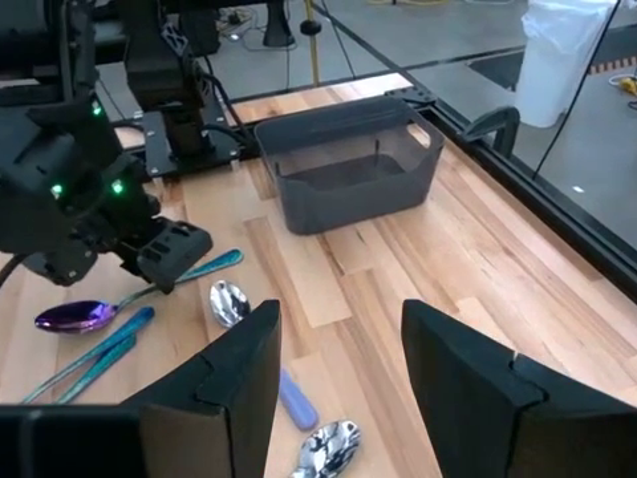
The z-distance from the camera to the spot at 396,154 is 59.3 cm.
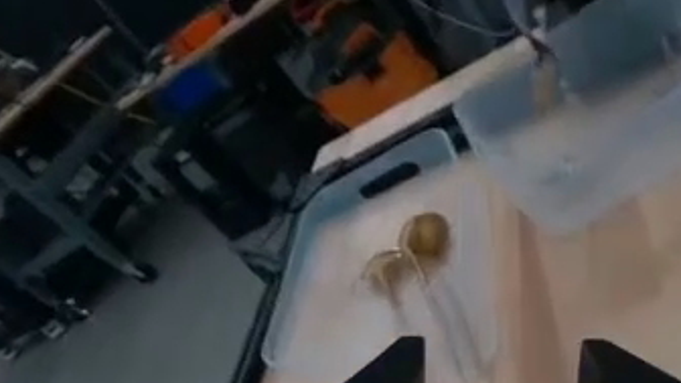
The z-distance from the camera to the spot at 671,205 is 39.9 cm.
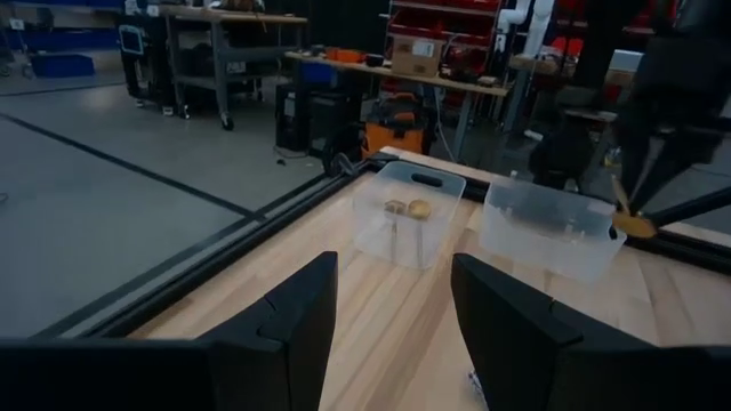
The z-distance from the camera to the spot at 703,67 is 26.2 cm.
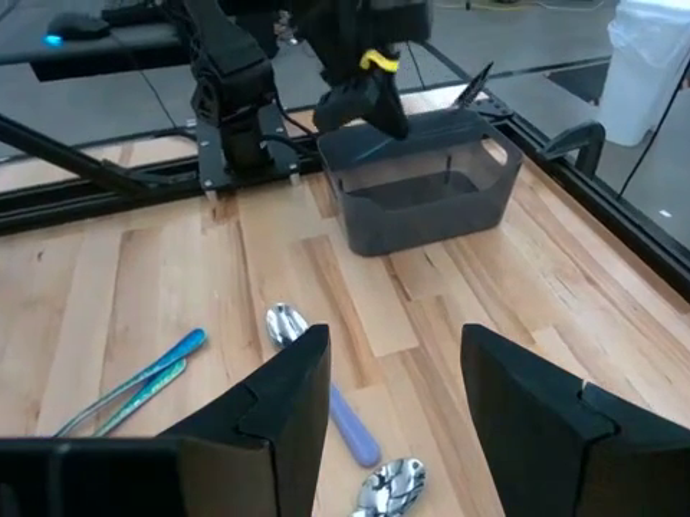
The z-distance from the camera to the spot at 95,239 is 55.1 cm.
